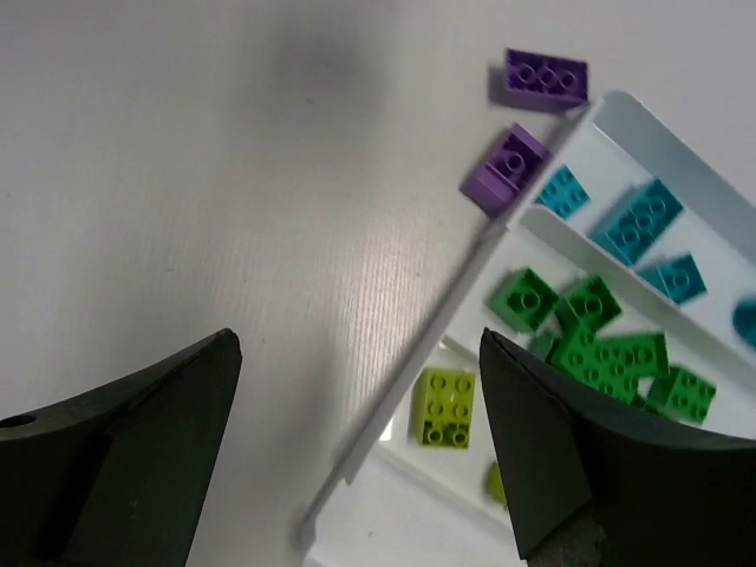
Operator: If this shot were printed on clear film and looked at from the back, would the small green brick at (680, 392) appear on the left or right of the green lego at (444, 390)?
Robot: left
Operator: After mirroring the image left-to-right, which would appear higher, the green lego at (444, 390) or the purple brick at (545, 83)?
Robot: the purple brick
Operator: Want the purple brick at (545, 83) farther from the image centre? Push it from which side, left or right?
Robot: left
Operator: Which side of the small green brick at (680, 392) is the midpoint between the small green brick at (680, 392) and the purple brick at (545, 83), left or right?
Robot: left
